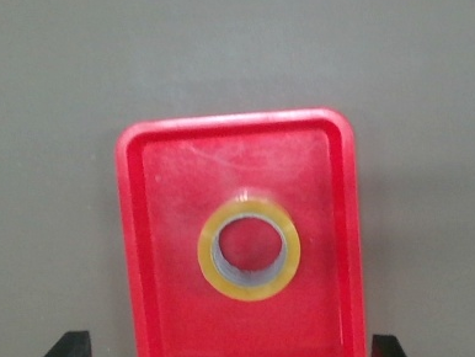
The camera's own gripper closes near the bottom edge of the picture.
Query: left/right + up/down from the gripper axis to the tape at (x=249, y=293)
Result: Left: 0.6 centimetres / down: 11.3 centimetres.
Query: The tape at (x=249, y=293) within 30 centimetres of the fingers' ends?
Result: No.
